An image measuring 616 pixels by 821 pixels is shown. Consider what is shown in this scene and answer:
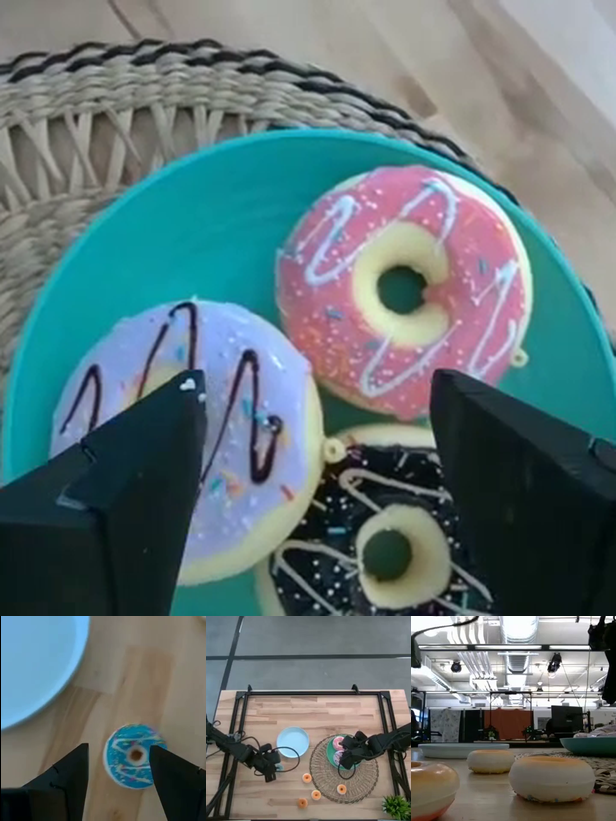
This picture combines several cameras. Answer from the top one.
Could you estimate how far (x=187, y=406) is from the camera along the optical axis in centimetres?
8.7

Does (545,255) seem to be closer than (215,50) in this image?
Yes

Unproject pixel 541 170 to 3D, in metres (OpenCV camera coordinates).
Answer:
(0.093, -0.055, 0.227)

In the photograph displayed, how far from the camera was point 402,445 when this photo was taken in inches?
6.35

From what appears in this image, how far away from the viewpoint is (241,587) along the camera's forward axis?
0.17m

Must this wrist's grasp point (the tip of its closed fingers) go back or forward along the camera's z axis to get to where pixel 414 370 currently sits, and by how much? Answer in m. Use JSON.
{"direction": "forward", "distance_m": 0.053}

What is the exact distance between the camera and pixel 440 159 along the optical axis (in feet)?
0.61

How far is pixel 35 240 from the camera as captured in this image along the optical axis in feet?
0.65

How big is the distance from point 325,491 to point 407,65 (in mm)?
170

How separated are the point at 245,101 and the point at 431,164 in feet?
0.25

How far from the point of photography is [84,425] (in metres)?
0.15

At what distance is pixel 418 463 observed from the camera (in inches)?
6.34

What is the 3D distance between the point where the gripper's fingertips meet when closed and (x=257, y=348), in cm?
4.5

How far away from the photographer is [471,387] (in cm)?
9.7

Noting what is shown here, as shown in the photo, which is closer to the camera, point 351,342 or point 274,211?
point 351,342

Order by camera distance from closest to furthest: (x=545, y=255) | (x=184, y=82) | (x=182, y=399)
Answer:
(x=182, y=399) < (x=545, y=255) < (x=184, y=82)

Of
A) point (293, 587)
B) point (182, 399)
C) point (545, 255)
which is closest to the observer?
point (182, 399)

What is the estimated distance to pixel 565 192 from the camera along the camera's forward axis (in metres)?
0.23

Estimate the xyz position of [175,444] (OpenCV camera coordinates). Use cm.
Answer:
(-2.0, 2.0, 8.1)

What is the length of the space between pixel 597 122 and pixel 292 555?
206 millimetres

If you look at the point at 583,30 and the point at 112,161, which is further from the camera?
the point at 583,30

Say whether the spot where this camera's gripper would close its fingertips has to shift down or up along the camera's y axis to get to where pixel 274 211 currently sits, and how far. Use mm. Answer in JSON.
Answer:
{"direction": "up", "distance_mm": 51}

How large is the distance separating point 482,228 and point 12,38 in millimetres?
195

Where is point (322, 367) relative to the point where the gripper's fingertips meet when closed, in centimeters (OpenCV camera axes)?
(0.0, -0.1, 5.4)

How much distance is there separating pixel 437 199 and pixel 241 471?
97mm

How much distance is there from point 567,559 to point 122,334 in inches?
4.92

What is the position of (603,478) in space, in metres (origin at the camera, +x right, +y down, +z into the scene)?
(0.034, 0.020, 0.066)
